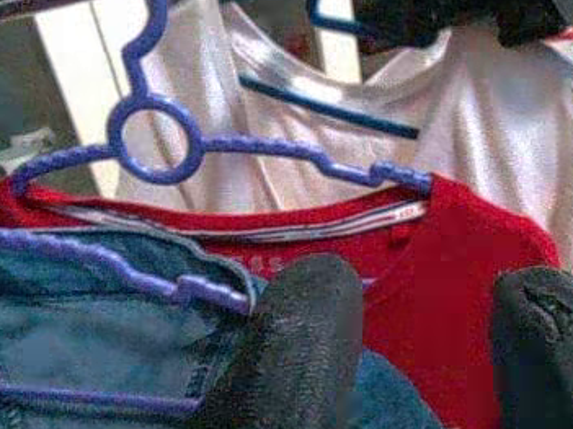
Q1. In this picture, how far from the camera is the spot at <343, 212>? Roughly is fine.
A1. 11in

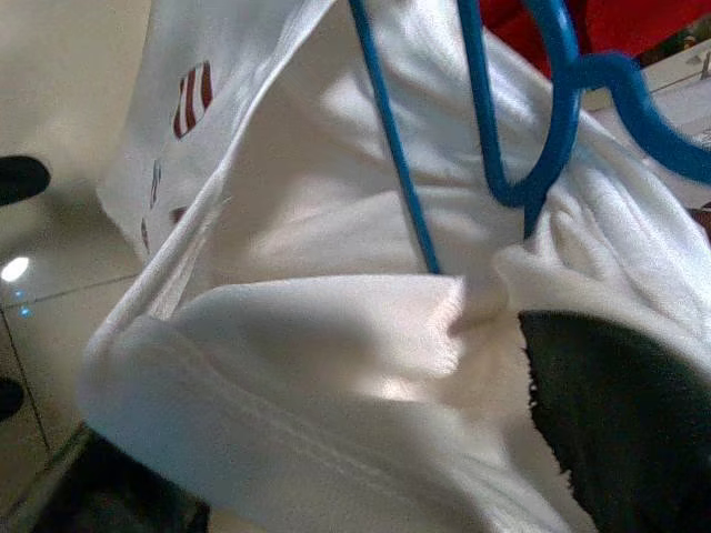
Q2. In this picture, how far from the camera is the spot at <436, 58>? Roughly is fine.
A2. 5in

